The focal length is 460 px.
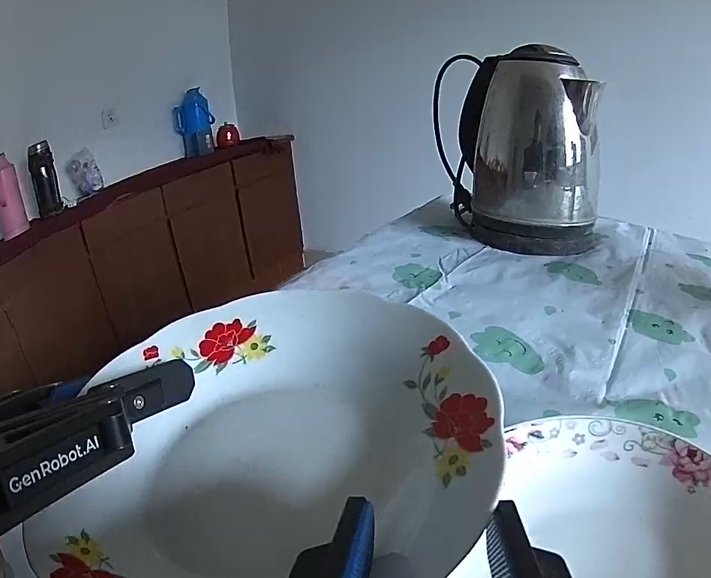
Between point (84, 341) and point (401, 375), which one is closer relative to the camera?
point (401, 375)

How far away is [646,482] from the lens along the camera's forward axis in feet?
0.583

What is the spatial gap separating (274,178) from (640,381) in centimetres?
226.3

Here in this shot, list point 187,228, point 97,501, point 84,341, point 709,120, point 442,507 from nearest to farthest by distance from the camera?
point 442,507 → point 97,501 → point 709,120 → point 84,341 → point 187,228

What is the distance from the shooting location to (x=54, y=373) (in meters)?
1.509

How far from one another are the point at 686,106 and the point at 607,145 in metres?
0.354

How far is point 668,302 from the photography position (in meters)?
0.374

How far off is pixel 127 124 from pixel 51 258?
907 millimetres

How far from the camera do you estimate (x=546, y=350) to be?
320mm

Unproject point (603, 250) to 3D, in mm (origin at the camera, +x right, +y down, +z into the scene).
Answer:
(296, -60, 504)

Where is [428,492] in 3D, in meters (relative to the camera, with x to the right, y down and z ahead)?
(0.021, 0.060, 0.125)

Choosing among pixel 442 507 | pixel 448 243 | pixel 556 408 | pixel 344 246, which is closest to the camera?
pixel 442 507

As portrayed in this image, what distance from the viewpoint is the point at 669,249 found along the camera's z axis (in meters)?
0.510

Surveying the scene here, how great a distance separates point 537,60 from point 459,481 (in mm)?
486

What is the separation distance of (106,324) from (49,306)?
283mm

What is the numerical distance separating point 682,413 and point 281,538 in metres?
0.259

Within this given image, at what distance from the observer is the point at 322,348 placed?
7.71 inches

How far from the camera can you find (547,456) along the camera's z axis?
0.648 feet

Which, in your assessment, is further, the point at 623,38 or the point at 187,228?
the point at 187,228

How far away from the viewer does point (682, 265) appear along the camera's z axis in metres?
0.461

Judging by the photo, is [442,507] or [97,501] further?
[97,501]

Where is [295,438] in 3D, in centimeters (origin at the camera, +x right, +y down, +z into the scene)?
(-2.5, 5.8, 17.5)

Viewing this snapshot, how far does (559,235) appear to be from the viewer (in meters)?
0.488
